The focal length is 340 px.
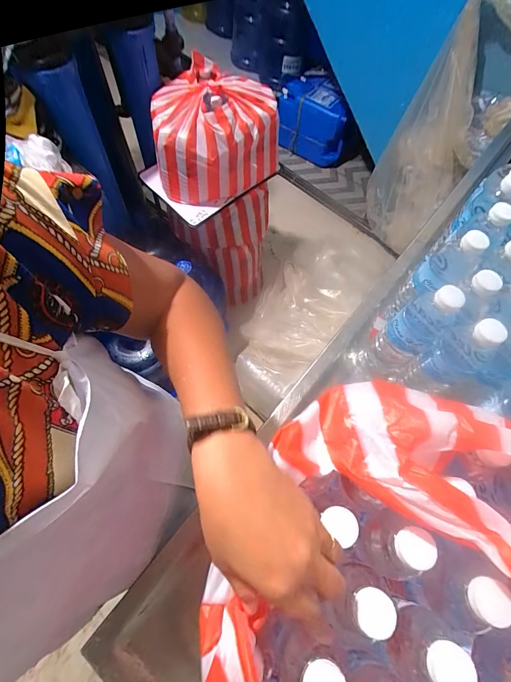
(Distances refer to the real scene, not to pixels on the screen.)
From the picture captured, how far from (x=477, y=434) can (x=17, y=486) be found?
346 millimetres

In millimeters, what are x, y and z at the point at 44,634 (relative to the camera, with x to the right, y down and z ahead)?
(-150, 209, 239)

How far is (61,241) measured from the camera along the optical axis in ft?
0.770

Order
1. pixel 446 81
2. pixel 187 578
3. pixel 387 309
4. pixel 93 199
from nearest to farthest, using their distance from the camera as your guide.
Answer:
pixel 93 199, pixel 187 578, pixel 387 309, pixel 446 81

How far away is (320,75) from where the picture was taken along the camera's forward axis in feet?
6.706

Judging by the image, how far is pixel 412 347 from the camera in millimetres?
461

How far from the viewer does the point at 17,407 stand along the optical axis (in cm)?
20.9

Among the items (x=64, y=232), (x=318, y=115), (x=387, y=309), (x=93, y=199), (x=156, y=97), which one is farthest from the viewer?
(x=318, y=115)

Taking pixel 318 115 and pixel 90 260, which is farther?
pixel 318 115

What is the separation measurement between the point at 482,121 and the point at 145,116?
118.0 centimetres

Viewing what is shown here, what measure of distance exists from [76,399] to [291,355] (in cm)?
90.7

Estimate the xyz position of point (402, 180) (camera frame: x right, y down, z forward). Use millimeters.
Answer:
(656, -717, 1504)

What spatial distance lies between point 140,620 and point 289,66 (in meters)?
2.871

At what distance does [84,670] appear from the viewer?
109.3cm

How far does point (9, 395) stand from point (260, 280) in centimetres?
155.2

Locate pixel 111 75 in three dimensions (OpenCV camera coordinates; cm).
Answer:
(-52.2, -96.1, 121.6)

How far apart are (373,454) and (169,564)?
326mm

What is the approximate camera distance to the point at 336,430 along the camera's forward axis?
0.308 metres

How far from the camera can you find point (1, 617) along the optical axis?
209 millimetres

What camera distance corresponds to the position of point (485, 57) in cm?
105.1

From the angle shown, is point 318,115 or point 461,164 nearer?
point 461,164

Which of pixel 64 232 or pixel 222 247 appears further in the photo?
pixel 222 247

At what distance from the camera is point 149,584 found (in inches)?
16.87
